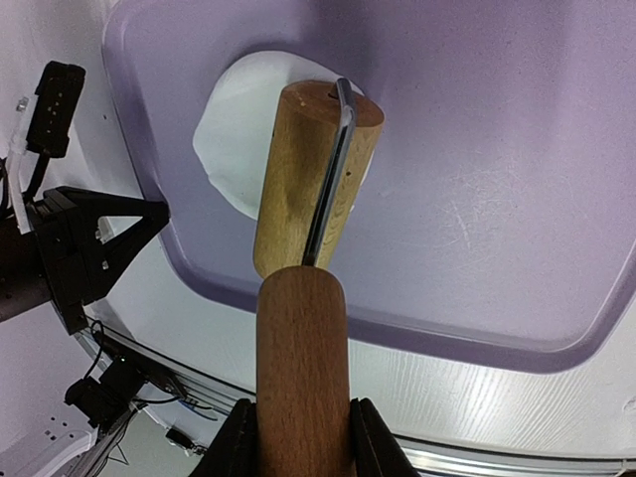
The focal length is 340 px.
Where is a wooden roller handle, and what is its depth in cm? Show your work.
Position in the image: (301, 317)
Edges: (257, 373), (347, 370)
Size in pixels = √((347 - 257)² + (373 - 370)²) = 90 px
Physical size ≈ 2.3 cm
Depth = focal length × physical size / size in pixels = 340 × 2.3 / 90 = 8.7 cm
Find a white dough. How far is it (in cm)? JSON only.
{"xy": [233, 134], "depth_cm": 15.2}
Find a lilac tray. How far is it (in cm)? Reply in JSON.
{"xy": [484, 252], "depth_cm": 14.9}
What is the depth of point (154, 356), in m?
0.428
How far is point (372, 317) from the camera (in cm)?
20.5
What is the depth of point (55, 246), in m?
0.145
